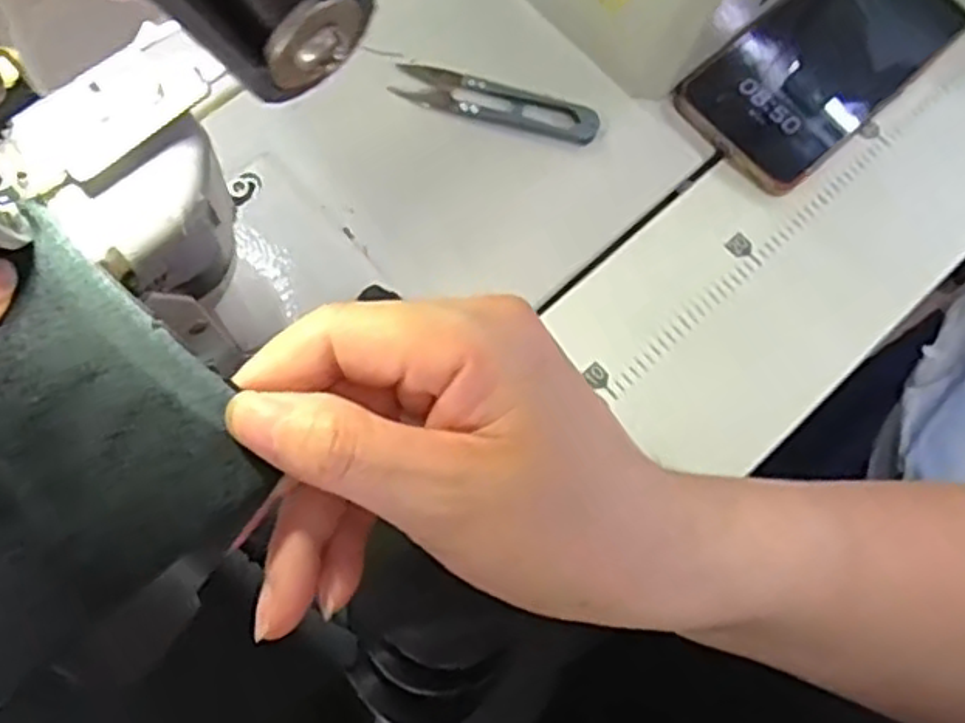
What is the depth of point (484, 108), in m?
0.431
